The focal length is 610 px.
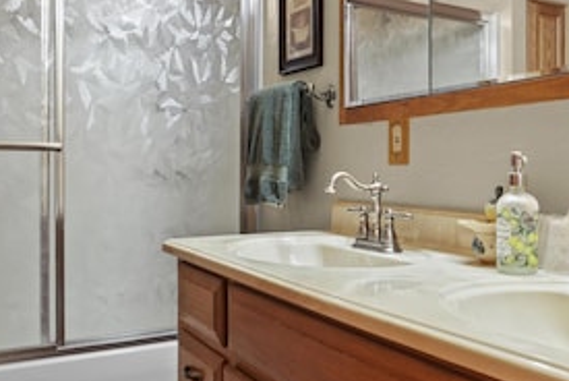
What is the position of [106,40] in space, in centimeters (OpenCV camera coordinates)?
(-64, -55, 228)

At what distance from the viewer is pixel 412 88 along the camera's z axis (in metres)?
1.59

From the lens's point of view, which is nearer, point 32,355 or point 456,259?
point 456,259

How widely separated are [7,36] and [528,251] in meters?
1.83

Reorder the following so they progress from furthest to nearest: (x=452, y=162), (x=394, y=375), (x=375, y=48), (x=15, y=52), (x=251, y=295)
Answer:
(x=15, y=52), (x=375, y=48), (x=452, y=162), (x=251, y=295), (x=394, y=375)

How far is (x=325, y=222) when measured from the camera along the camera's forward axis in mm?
2057

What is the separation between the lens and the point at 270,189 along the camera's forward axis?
82.2 inches

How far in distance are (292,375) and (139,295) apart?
1.43 m

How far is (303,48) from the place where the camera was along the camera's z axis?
84.1 inches

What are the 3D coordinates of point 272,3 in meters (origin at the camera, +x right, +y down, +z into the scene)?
(-0.04, -0.74, 2.41)

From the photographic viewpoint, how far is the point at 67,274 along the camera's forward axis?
2233 mm

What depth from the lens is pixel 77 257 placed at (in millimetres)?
2254

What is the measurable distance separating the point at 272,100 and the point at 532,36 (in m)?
1.07

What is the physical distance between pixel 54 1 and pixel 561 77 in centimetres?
174

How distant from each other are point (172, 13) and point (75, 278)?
1049 millimetres

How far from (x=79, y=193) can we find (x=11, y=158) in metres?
0.25

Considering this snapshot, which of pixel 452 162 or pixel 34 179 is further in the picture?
pixel 34 179

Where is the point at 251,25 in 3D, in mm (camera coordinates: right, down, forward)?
(-126, -671, 2486)

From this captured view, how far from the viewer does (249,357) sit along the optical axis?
3.97 feet

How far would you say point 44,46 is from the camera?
7.12 feet

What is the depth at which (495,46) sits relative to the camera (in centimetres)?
131

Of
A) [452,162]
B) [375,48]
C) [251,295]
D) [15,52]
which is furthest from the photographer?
[15,52]

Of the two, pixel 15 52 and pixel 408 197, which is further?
pixel 15 52
